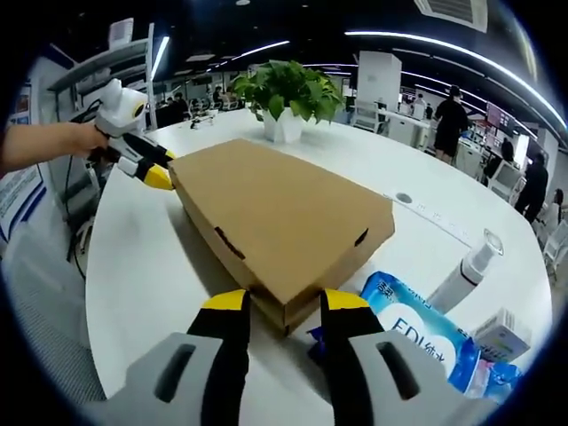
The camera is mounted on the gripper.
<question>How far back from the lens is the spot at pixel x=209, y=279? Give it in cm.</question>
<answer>around 20 cm</answer>
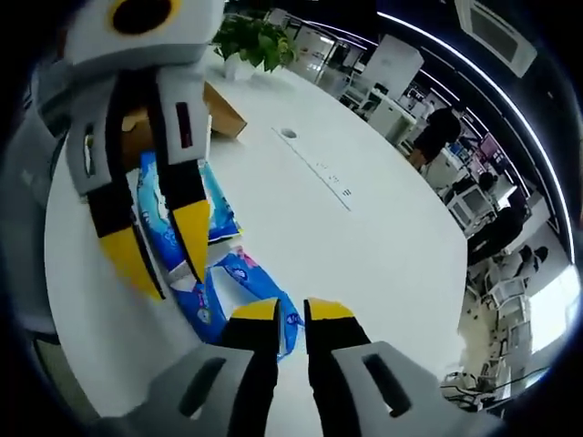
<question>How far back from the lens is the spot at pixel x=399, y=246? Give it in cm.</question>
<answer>around 37 cm</answer>
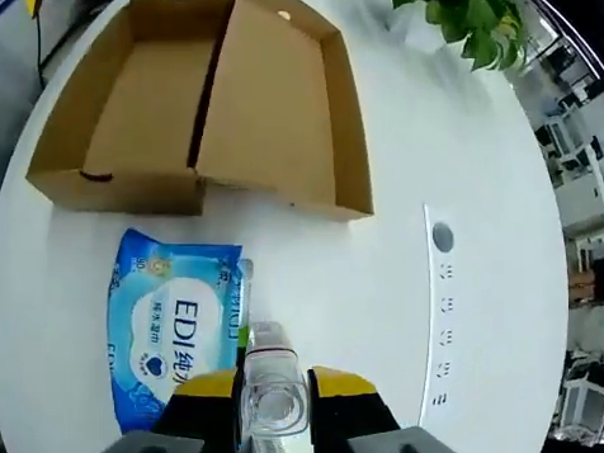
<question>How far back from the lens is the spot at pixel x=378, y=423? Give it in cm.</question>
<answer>around 6 cm</answer>
